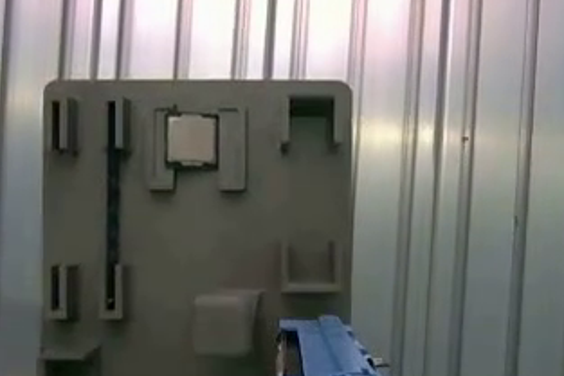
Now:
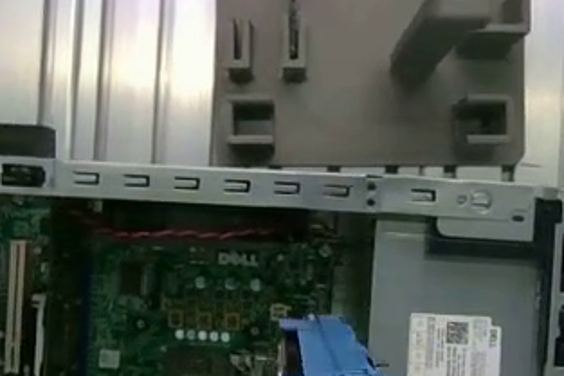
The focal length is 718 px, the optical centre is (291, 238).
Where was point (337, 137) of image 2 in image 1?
out of view
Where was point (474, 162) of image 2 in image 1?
out of view
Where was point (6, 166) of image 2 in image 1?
out of view
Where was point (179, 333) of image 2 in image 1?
out of view
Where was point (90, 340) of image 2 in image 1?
out of view
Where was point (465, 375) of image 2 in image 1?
out of view
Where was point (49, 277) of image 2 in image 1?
out of view
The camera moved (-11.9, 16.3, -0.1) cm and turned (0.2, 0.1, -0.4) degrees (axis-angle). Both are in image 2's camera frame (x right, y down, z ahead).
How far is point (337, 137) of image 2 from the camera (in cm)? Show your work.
Same point in image 1: out of view, so can't triangulate
Depth by eye ≈ 48.3 cm
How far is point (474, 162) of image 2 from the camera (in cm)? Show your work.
Same point in image 1: out of view, so can't triangulate
Depth by eye ≈ 48.5 cm
